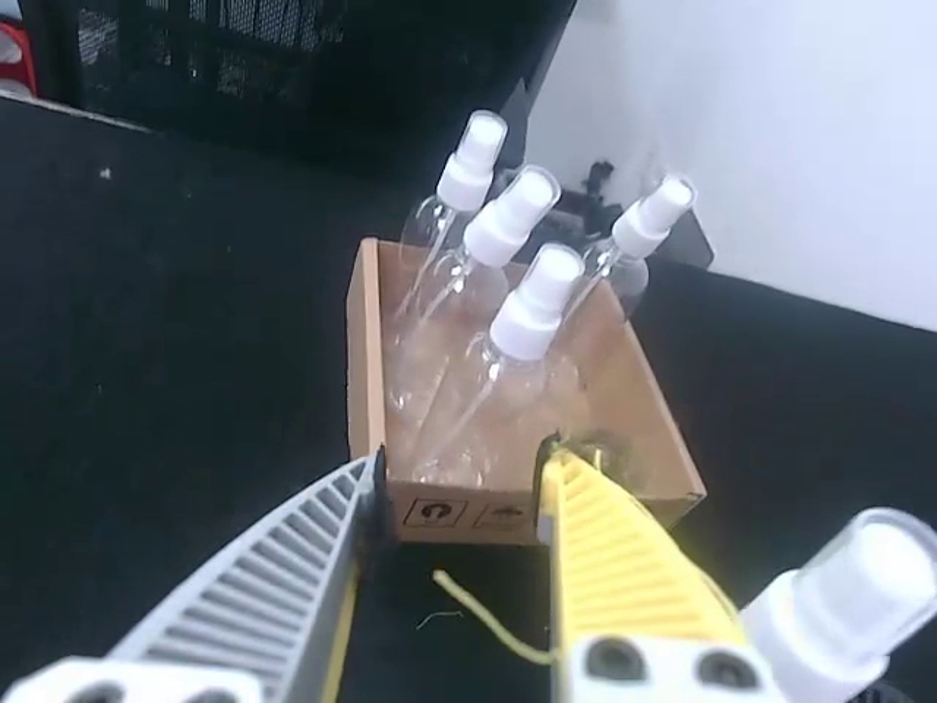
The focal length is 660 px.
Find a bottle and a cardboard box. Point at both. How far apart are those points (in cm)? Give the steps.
Bottle: pixel (495, 380), depth ~ 26.8 cm
Cardboard box: pixel (492, 513), depth ~ 28.9 cm
Offset in the image plane ~ 5.9 cm
Depth offset = 28.9 - 26.8 = 2.1 cm
Straight-line distance = sqrt(offset in the image plane**2 + depth offset**2) = sqrt(5.9**2 + 2.1**2) = 6.3 cm
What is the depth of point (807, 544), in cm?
37.8
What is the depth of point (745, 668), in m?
0.076
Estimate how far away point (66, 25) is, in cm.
60.9
